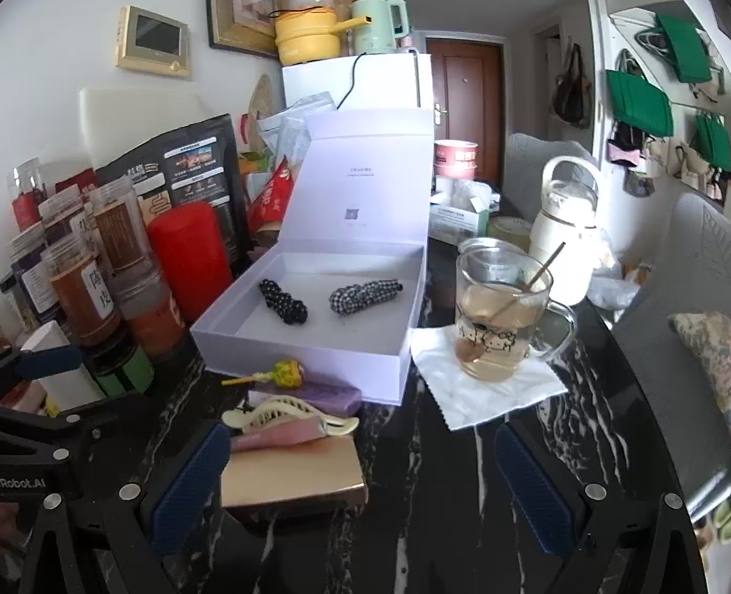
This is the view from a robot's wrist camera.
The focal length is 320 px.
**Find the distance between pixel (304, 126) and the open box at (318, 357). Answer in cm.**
52.4 cm.

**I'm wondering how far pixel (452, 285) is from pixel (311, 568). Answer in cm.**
38.4 cm.

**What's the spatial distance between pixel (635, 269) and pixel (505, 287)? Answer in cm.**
203.9 cm.

